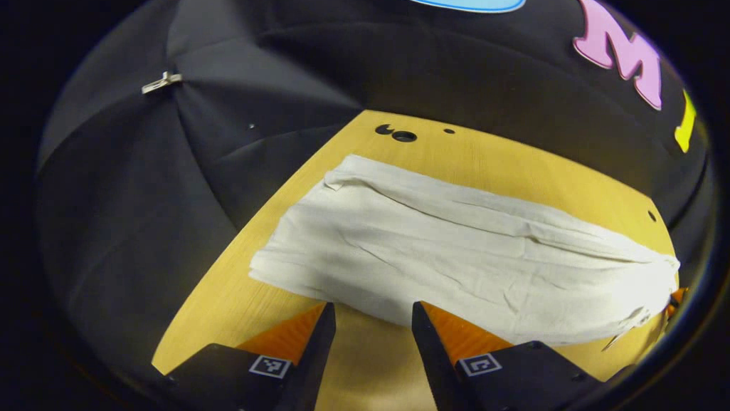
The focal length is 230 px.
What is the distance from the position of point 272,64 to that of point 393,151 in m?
0.396

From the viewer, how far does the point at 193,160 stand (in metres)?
0.480

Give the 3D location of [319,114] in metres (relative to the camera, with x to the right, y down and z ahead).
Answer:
(-0.125, -0.281, 0.568)

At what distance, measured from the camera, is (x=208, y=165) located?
51.4 cm

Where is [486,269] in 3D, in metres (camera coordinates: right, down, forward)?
(0.128, 0.077, 0.208)

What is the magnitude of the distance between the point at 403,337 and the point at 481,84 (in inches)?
20.08

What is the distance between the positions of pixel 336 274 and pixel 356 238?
2.11 inches

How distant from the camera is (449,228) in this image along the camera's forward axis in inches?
10.07

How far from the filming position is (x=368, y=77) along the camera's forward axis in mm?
461

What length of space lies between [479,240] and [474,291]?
75mm

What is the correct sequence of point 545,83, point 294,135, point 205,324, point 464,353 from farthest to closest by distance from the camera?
point 294,135
point 545,83
point 205,324
point 464,353

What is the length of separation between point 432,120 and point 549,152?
33.0 centimetres

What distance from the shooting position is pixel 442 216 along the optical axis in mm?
270

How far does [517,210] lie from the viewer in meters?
0.276

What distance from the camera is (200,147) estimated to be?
1.609 feet

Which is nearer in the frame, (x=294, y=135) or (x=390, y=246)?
(x=390, y=246)

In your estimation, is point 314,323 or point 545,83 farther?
point 545,83

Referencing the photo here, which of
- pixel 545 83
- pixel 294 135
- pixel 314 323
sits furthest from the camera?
pixel 294 135

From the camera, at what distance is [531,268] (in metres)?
0.200

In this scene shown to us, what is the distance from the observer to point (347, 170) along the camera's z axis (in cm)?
35.5

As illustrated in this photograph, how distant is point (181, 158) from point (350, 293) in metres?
0.586

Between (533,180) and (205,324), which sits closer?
(205,324)

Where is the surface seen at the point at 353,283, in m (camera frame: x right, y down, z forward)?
(-0.012, 0.084, 0.207)
